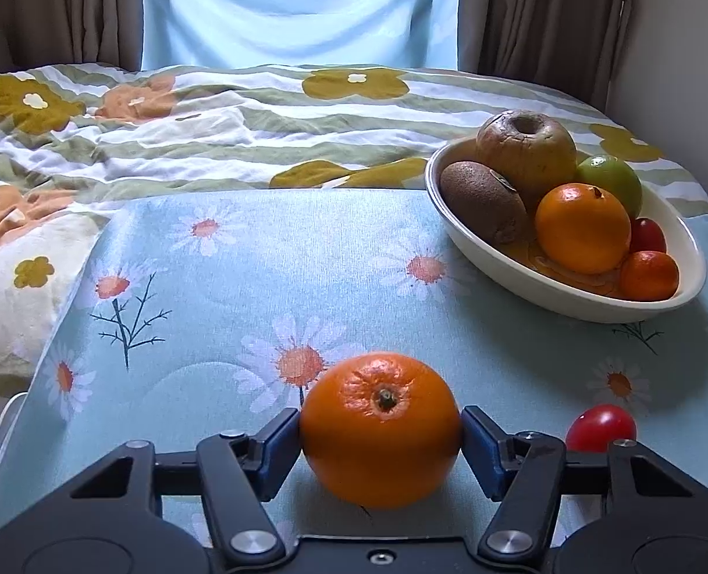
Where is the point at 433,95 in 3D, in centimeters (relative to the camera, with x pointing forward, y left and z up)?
(96.0, -18.4, 46.4)

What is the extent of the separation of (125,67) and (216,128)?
0.82 metres

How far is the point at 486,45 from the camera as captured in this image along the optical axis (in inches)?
50.39

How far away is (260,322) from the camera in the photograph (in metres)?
0.21

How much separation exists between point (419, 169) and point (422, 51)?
3.327 ft

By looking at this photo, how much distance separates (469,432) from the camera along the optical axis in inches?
4.82

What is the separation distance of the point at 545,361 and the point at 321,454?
129 millimetres

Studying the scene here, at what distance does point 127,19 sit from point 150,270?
56.23 inches

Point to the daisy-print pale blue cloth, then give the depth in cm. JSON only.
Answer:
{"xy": [284, 276], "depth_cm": 23.9}

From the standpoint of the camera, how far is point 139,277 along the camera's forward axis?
9.33 inches

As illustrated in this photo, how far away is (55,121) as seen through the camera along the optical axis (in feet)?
2.67

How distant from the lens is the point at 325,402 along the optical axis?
0.13 m

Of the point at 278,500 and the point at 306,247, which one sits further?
the point at 306,247

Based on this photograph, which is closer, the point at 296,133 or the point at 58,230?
the point at 58,230

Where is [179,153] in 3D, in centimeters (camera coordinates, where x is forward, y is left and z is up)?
(75.8, 33.5, 26.0)

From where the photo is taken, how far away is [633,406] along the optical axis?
0.18 metres

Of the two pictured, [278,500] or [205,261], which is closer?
[278,500]

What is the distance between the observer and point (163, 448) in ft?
0.53
